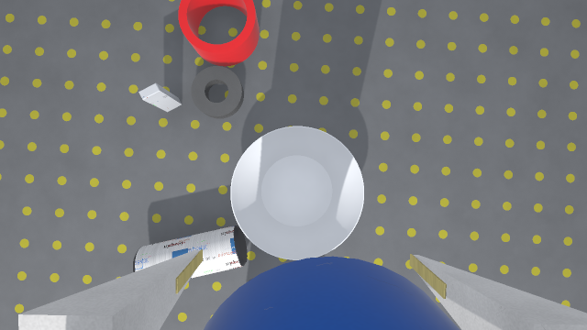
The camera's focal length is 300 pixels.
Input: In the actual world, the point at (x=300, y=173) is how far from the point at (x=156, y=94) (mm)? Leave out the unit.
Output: 206
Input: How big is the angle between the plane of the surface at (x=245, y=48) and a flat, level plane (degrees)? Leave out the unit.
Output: 89
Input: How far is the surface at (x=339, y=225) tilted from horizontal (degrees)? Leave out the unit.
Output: 49
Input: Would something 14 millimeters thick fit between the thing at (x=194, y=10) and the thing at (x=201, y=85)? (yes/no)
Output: No
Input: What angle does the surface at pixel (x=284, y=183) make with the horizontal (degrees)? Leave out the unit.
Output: 0
